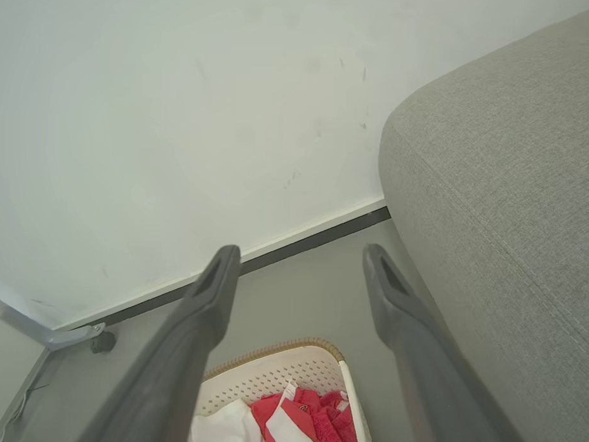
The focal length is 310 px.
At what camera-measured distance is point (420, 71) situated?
58.6 cm

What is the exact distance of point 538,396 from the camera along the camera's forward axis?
0.185m

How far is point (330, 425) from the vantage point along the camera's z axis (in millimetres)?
422

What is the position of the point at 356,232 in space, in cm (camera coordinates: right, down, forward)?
(16.1, 3.1, 79.1)

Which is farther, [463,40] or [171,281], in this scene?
[171,281]

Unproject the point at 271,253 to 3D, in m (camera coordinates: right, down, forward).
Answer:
(-0.062, 0.089, 0.831)

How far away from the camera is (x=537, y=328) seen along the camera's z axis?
0.190 m

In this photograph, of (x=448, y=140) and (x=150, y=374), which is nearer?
(x=150, y=374)

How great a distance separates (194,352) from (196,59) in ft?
2.000

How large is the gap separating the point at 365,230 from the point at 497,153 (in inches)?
20.24

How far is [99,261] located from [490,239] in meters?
0.903

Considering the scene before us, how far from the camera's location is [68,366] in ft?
2.990

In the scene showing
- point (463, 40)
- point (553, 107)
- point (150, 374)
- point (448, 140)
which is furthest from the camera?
point (463, 40)

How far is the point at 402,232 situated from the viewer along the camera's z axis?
48.6 cm

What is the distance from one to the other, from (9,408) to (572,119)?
4.058 ft

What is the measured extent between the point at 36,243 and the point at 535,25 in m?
1.192

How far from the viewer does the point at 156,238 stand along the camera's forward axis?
31.23 inches

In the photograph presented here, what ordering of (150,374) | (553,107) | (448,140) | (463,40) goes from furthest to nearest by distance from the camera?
(463,40), (448,140), (553,107), (150,374)

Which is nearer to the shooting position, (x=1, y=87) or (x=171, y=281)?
(x=1, y=87)

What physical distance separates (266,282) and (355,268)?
0.804 ft

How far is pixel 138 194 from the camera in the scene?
2.370 ft

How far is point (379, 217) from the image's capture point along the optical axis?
76.4 cm

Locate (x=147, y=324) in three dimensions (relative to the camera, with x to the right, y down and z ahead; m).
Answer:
(-0.423, 0.299, 0.883)
